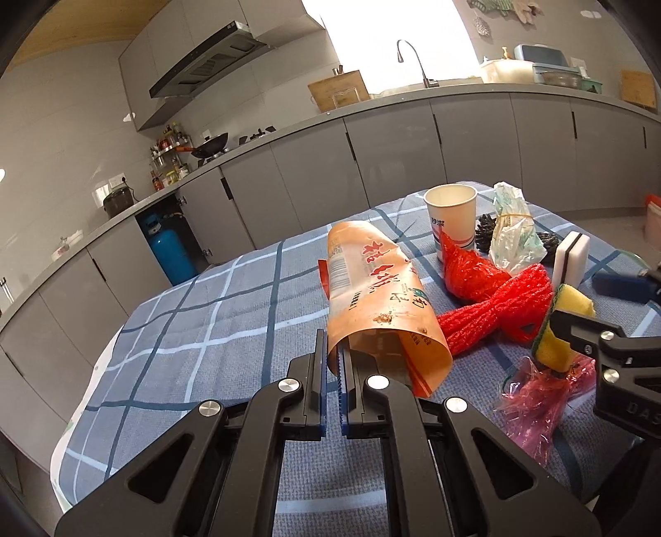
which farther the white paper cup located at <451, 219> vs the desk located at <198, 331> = The desk.
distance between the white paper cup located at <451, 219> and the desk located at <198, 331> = 37.3 centimeters.
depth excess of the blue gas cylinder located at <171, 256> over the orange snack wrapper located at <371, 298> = 146.9 centimeters.
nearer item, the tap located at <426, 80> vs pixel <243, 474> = Pixel <243, 474>.
